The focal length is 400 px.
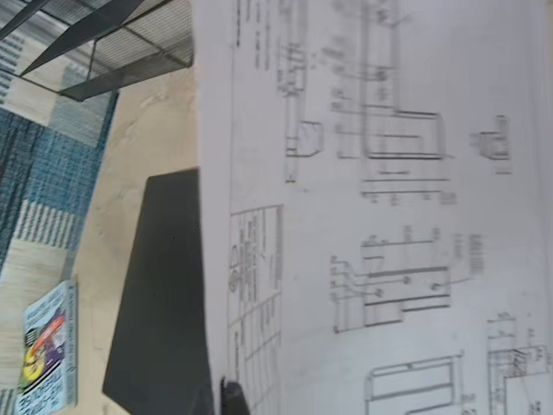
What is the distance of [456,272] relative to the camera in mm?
165

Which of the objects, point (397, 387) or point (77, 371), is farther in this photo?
point (77, 371)

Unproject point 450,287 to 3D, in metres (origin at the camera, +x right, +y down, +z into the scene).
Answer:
(0.064, 0.027, 0.163)

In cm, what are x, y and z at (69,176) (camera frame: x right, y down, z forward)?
(-42.9, -6.0, 76.6)

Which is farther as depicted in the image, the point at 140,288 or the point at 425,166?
the point at 140,288

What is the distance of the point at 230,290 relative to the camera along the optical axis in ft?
0.32

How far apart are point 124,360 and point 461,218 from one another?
50.9 centimetres

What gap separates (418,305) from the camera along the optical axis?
6.07 inches

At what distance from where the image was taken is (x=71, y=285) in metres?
0.68

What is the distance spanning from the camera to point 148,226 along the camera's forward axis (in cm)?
58.5

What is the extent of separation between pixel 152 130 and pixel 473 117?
57.7 cm

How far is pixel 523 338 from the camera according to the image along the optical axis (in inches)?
7.36

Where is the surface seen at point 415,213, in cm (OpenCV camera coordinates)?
(4.8, 0.1, 15.2)

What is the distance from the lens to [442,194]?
0.16 metres

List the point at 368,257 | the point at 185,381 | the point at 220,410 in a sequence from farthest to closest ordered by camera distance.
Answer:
the point at 185,381 > the point at 368,257 > the point at 220,410

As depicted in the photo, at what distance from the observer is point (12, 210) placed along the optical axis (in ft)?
2.25

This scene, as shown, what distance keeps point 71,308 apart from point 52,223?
0.19m

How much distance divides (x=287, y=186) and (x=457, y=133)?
3.15 inches

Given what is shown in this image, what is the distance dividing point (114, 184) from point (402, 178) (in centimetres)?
64.0

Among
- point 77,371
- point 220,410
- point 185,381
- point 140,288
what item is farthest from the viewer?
point 77,371

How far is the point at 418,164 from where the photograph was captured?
0.498ft

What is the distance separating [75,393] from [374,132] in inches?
25.64

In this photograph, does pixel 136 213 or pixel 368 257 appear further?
pixel 136 213
